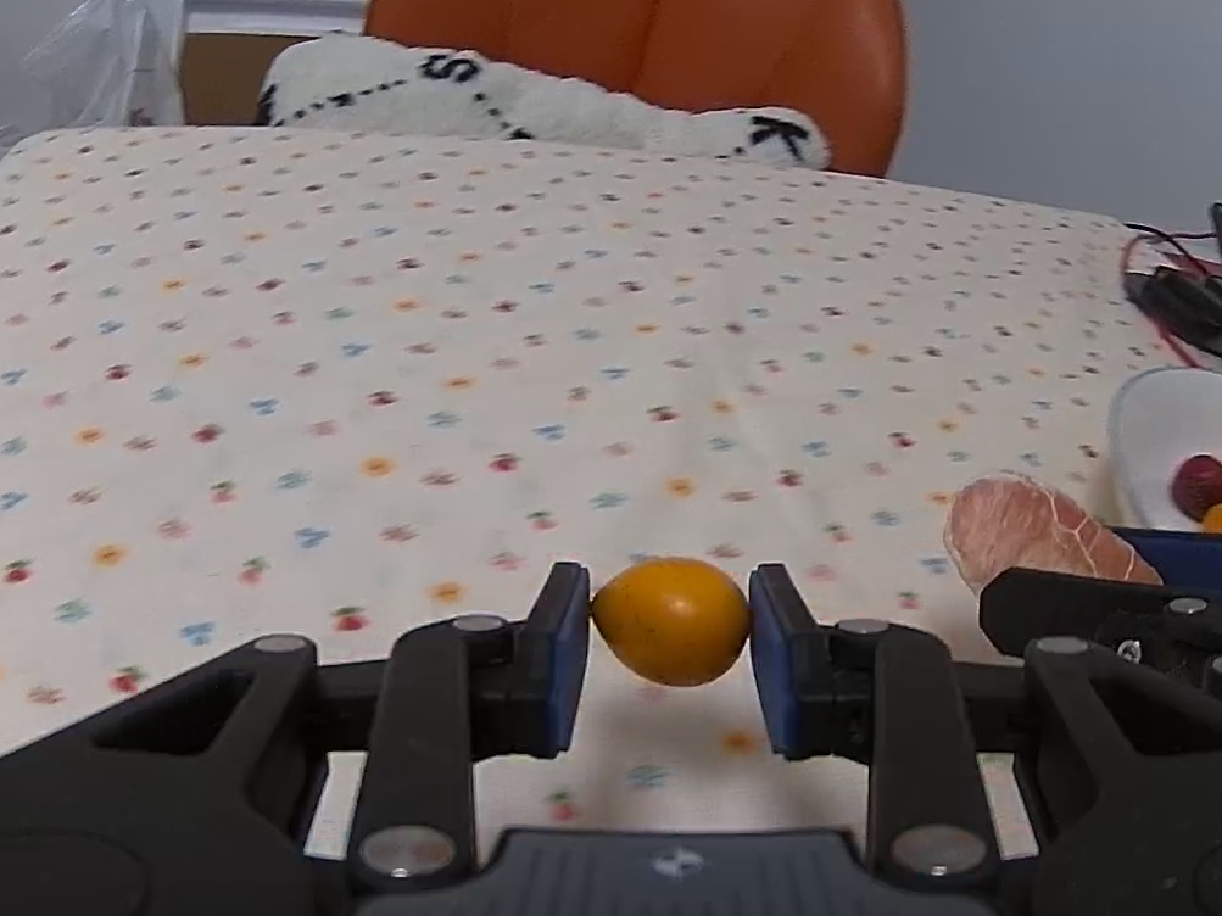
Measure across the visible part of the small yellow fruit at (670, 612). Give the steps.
Actual size: about 2.2 cm
Opposite edges: (670, 558), (670, 686)
Size in pixels = 686 - 558 = 128 px
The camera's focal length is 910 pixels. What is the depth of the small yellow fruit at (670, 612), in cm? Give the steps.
Distance from the camera = focal length * actual size / size in pixels = 910 * 2.2 / 128 = 15.6 cm
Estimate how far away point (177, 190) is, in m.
0.349
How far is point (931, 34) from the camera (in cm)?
160.6
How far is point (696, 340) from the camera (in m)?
0.334
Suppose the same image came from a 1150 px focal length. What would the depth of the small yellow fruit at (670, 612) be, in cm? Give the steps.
Distance from the camera = focal length * actual size / size in pixels = 1150 * 2.2 / 128 = 19.8 cm
